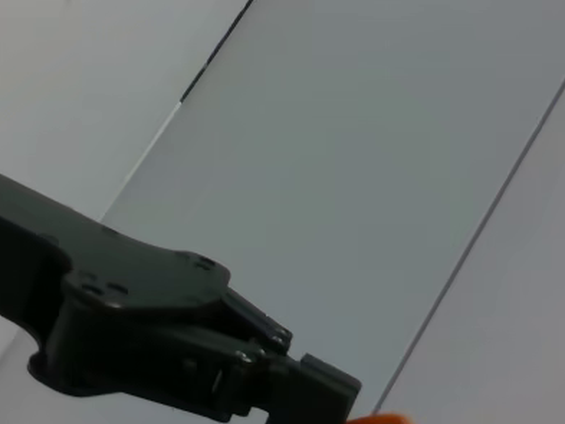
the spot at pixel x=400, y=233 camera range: 68.1 centimeters
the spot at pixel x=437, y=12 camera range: 77.2 centimeters
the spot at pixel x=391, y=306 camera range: 65.4 centimeters
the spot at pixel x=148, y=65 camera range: 88.7 centimeters
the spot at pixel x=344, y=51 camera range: 81.9 centimeters
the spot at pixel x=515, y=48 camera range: 70.6 centimeters
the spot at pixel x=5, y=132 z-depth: 80.7 centimeters
